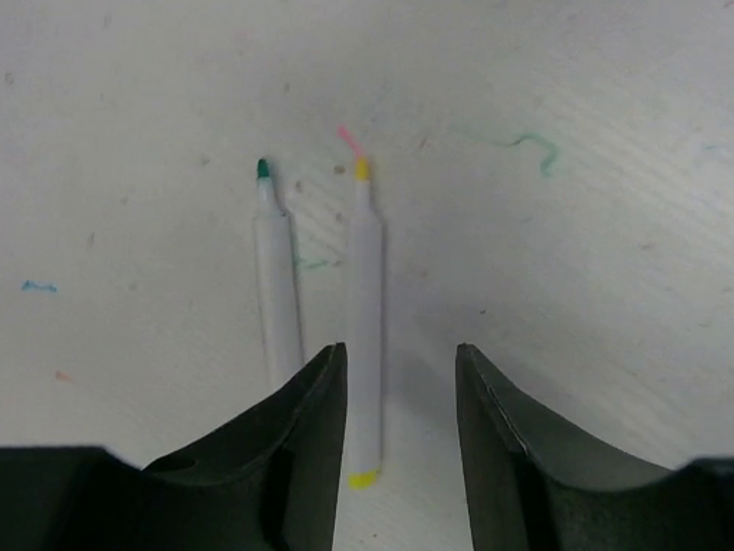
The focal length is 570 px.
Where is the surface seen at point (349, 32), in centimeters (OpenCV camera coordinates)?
(-0.5, -7.9, 18.3)

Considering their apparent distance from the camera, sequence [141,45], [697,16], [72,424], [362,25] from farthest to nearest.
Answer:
[72,424] → [141,45] → [362,25] → [697,16]

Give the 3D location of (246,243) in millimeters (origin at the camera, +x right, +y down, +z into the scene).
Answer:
(-42, -12, 204)

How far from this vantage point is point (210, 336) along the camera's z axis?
0.698 feet

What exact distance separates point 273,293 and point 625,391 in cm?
12.1

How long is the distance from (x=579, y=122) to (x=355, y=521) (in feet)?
0.521

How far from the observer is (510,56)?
0.559 ft

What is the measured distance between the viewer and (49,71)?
0.214 m

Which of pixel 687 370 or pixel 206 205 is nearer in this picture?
pixel 687 370

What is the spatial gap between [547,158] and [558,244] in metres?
0.027

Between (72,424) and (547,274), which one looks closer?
(547,274)

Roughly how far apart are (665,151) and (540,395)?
86 millimetres

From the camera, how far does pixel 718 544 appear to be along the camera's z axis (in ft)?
0.103

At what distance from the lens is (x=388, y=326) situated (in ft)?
0.635

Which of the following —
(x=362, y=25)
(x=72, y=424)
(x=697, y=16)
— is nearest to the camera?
(x=697, y=16)

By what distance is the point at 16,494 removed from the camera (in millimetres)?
35

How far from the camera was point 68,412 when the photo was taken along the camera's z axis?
0.236m

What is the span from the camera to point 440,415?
0.194 m

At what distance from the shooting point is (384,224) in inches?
7.42

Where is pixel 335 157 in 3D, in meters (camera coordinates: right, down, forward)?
(-0.010, -0.040, 0.190)

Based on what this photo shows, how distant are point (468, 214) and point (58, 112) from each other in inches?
6.20

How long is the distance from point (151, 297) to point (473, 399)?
0.477 ft
